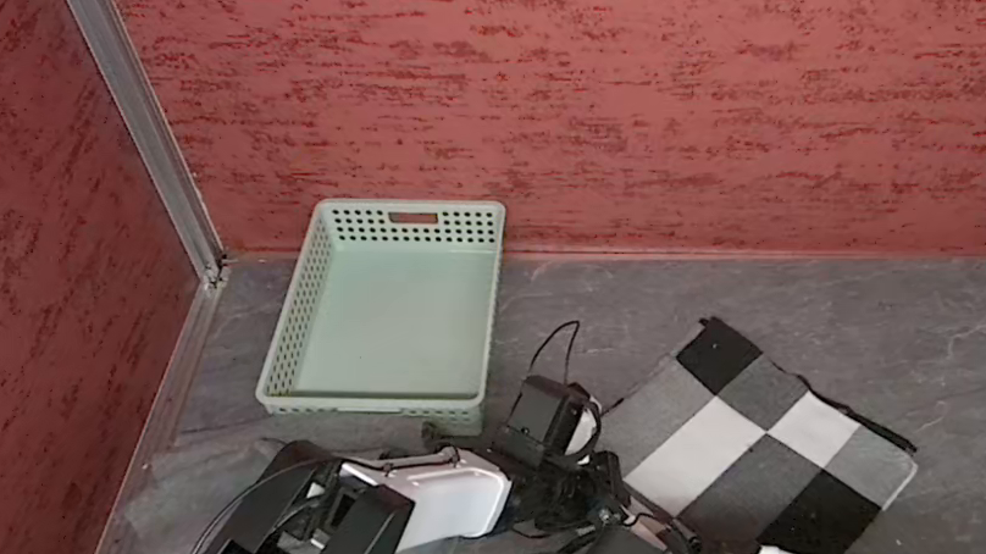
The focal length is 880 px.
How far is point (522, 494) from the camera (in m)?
0.741
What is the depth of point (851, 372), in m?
1.118
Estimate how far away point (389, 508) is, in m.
0.530
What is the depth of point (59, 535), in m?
0.936
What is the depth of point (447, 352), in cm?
114.1
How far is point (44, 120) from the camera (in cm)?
90.3
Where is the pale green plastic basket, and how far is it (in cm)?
(387, 308), 119.6 cm
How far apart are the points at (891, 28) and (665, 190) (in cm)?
33.8
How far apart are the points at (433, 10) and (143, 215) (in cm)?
46.5
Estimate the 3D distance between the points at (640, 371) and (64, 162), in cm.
68.6
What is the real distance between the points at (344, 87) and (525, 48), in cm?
22.5
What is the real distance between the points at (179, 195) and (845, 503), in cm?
92.5
